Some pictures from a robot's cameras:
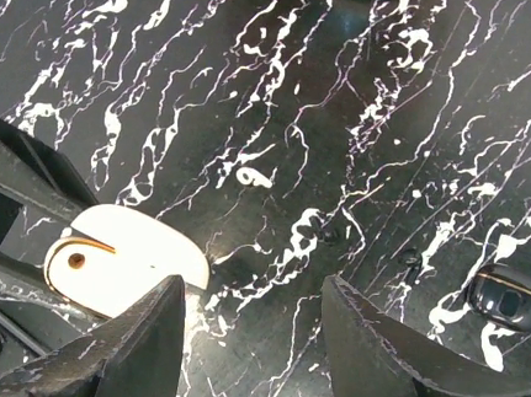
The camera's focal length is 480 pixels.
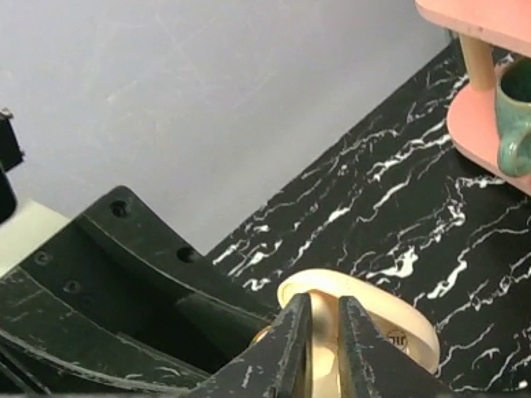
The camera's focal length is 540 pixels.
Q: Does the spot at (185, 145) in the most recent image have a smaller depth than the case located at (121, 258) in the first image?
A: No.
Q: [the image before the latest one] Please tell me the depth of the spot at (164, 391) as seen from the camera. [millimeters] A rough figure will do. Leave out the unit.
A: 114
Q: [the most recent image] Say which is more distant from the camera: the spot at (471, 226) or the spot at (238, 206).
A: spot at (238, 206)
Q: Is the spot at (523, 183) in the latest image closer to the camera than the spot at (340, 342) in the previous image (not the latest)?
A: No.
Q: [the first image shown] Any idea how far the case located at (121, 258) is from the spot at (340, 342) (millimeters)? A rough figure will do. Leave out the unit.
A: 91
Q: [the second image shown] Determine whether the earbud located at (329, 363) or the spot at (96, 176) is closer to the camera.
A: earbud located at (329, 363)
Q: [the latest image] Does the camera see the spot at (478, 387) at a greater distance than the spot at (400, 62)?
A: No.
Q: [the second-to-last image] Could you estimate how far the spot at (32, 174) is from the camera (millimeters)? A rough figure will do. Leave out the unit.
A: 175
